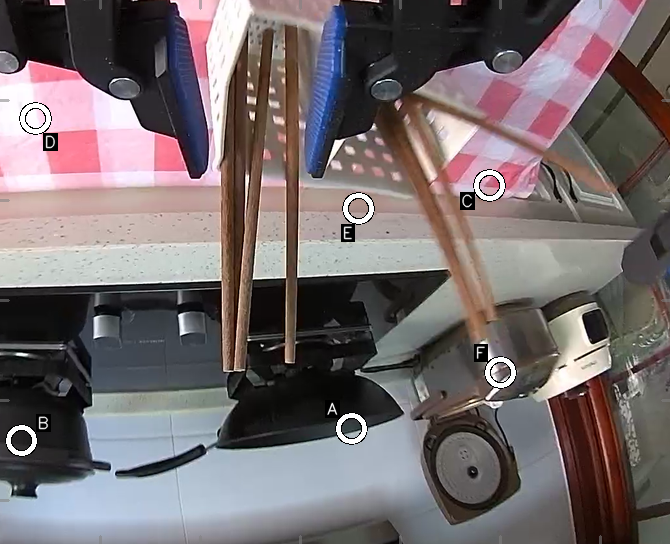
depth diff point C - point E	3.9 in
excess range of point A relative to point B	14.7 in
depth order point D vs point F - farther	point F
